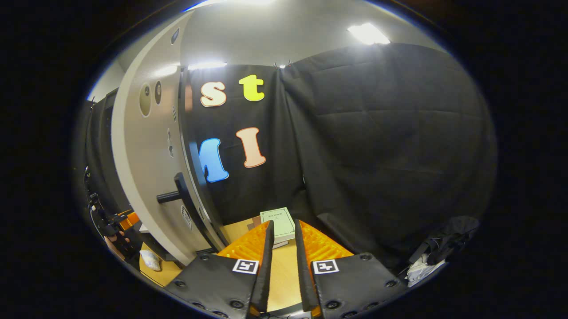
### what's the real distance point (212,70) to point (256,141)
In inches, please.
Looks like 28.9 in.

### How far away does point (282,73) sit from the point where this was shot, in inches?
Depth: 40.0 in.

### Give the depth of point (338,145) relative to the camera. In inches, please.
32.8 in.

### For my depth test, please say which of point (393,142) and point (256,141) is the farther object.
Point (256,141).

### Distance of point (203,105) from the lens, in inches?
Its depth is about 29.1 in.

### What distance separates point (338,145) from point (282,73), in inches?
It's about 33.8 in.

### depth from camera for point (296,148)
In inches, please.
That's 41.2 in.

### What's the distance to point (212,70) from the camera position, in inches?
Roughly 29.0 in from the viewpoint.

